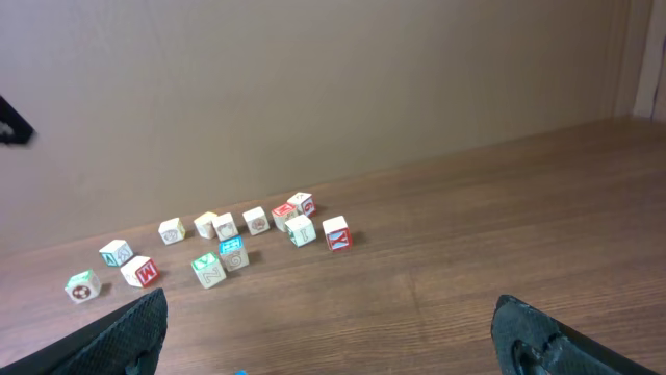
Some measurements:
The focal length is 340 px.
(1) Q: how far are the fingertips from the pale wooden red-bordered cube at (336, 229) in centimetres? Round it. Leave out the unit.
Solution: 34
